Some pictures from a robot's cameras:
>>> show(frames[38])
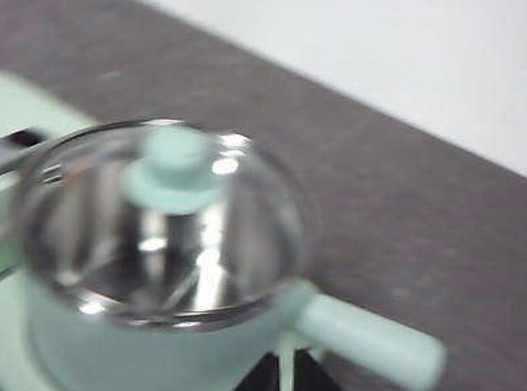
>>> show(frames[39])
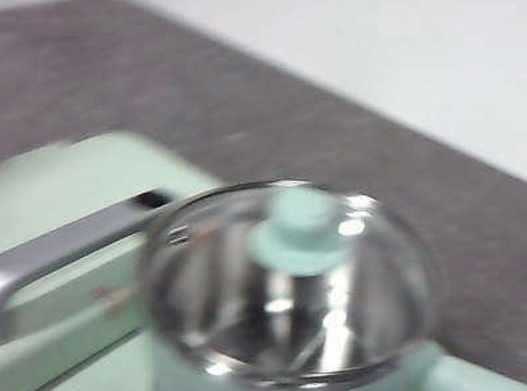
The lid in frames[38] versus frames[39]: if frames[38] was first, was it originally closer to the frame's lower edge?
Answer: No
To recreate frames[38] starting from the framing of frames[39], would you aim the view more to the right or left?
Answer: Right
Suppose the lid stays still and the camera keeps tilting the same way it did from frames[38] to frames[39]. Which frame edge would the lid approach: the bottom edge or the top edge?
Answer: The bottom edge
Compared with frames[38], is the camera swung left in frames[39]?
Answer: Yes
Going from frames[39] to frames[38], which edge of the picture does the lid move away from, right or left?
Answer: Right
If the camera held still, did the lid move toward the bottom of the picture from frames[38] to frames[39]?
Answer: Yes
